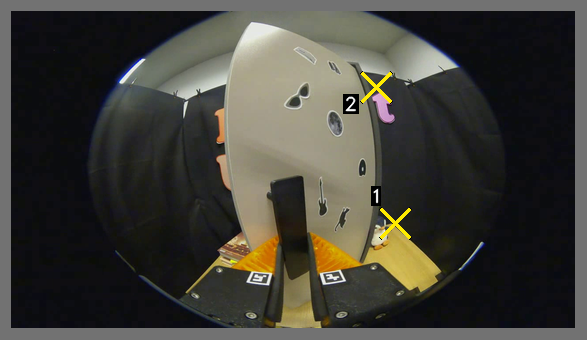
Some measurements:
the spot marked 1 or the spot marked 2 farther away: The spot marked 1
